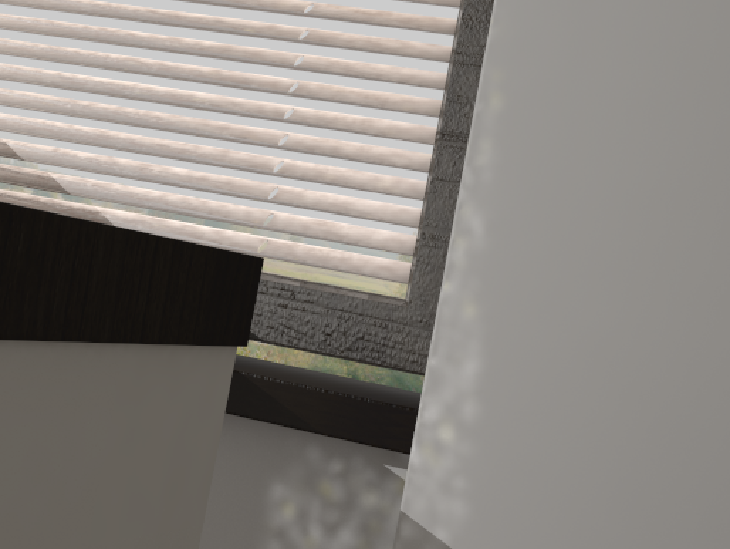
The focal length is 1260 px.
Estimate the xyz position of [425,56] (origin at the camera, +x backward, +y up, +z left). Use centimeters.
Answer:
(-157, 27, -8)

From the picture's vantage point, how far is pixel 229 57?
1.65 m

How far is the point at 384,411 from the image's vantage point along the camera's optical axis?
131 centimetres

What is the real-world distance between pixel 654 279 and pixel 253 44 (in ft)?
34.6

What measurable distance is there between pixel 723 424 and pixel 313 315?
569 mm

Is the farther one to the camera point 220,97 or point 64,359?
point 220,97

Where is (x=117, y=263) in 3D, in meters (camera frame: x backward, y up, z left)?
(-0.58, 0.00, 0.11)

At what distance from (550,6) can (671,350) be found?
0.35 meters

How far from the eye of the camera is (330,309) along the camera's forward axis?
1553 mm

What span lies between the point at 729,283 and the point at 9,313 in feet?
2.68

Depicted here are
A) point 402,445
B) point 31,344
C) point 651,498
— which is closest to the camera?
point 31,344

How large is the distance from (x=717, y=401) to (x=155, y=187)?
10.2 metres

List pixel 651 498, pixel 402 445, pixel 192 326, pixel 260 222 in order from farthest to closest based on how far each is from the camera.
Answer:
pixel 260 222 → pixel 402 445 → pixel 651 498 → pixel 192 326

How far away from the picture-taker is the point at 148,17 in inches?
66.4

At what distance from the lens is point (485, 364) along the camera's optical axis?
48.1 inches

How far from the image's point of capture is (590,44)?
1213mm

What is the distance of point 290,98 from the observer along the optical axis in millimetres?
11702

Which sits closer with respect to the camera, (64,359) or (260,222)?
(64,359)

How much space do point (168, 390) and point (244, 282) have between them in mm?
89

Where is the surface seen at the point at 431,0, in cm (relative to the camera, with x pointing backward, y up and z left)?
(-157, 34, -8)

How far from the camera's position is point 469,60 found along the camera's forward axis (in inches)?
59.9

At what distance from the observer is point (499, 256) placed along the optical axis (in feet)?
4.02

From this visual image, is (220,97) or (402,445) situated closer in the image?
(402,445)
